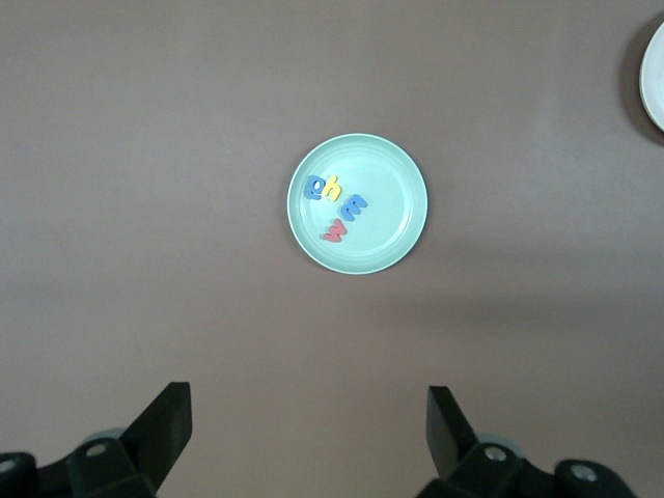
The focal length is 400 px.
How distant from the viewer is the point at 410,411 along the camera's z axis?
25.05 inches

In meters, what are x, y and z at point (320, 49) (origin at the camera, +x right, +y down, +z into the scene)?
(-0.022, -0.293, 0.573)

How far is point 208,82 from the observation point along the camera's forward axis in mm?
585

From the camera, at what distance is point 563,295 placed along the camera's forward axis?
603 mm

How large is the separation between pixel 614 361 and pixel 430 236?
34.7 centimetres

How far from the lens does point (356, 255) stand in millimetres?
600

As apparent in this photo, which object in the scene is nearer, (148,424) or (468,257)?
(148,424)

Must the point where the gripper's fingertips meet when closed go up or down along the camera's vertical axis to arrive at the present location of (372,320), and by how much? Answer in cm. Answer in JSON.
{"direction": "down", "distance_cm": 4.0}

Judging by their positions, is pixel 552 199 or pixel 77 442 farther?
pixel 77 442

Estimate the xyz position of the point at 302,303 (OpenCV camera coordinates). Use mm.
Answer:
(-51, 77, 621)

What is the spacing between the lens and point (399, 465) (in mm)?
649

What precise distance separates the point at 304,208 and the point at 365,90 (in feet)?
0.624

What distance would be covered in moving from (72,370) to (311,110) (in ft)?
1.857

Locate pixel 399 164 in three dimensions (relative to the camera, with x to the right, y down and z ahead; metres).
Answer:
(0.092, -0.127, 0.573)

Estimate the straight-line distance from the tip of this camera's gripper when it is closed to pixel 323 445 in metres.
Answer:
0.546

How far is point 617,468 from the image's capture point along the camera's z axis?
634 mm

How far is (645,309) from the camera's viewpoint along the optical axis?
601mm

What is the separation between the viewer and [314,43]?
1.878 ft

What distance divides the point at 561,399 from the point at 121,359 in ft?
2.302

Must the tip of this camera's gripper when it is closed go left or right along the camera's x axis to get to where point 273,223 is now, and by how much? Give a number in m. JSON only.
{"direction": "left", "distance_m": 0.083}

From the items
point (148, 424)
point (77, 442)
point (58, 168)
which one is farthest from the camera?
point (77, 442)

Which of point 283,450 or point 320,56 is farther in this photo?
point 283,450

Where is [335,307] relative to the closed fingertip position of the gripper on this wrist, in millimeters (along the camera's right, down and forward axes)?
(11, 21, 455)

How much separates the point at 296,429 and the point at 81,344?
37.3 cm

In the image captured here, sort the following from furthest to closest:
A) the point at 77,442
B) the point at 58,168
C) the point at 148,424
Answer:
the point at 77,442 → the point at 58,168 → the point at 148,424

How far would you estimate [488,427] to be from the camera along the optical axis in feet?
2.081

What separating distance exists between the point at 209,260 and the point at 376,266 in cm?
25.5
